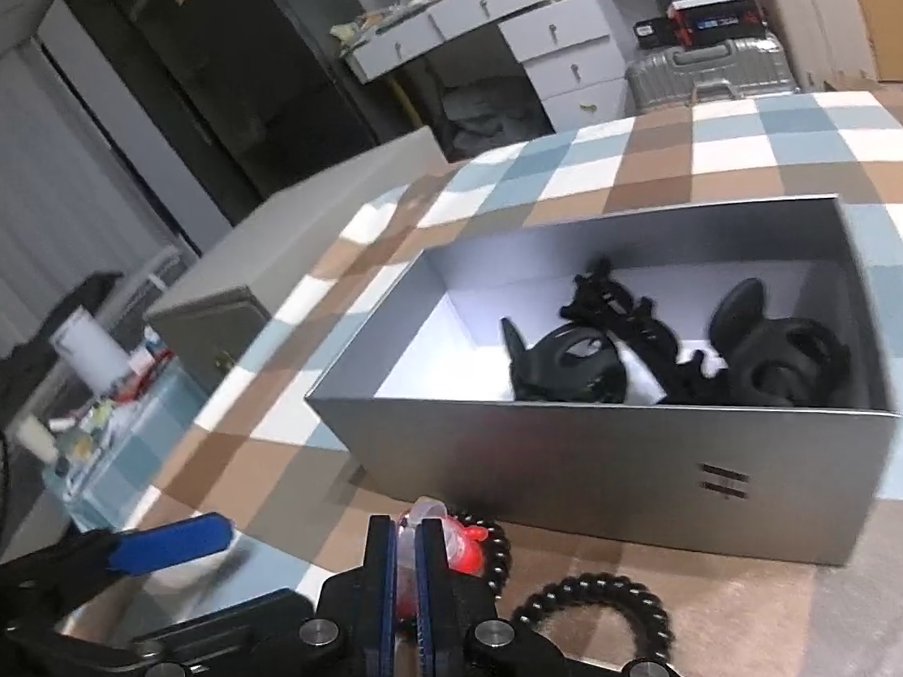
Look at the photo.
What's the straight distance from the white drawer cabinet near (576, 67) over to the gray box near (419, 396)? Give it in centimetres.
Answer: 158.2 centimetres.
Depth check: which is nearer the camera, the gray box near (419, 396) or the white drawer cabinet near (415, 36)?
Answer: The gray box.
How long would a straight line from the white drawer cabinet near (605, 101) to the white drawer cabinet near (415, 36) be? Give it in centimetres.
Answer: 68.3 centimetres.
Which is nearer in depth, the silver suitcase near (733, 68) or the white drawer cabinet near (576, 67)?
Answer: The silver suitcase.
